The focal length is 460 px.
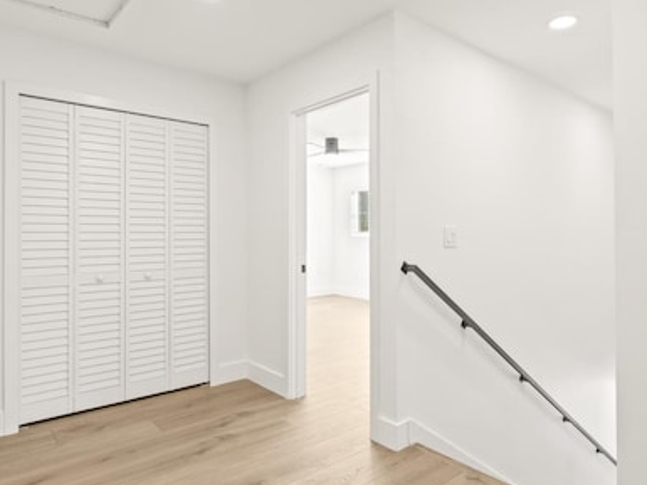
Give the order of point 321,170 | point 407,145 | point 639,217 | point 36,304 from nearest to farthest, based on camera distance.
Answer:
point 639,217
point 407,145
point 36,304
point 321,170

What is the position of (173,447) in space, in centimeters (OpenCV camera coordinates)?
(-83, 115, 267)

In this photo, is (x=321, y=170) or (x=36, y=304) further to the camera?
(x=321, y=170)

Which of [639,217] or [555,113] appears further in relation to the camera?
[555,113]

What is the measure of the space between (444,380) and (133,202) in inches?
97.4

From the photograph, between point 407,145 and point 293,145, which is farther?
point 293,145

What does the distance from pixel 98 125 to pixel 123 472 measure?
7.25ft

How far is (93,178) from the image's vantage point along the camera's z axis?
3.26 m

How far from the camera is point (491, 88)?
3.18 meters

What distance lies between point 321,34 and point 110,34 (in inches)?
52.7

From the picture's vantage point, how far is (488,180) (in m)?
3.12

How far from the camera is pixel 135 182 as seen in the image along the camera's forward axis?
343 centimetres

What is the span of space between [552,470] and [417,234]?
7.26 feet

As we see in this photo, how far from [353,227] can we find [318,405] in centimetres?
588

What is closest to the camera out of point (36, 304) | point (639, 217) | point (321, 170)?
point (639, 217)

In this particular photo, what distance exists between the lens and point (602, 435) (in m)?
4.14

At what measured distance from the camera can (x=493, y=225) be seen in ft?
10.4

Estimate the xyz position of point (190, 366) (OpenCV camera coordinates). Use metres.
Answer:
(-1.02, 0.96, 3.68)

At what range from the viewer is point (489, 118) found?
3164 mm

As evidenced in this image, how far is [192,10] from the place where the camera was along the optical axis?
264cm

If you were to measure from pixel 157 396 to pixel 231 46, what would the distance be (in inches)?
101

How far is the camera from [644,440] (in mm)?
1522

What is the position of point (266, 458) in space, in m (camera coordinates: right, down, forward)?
(-0.29, 1.15, 2.48)
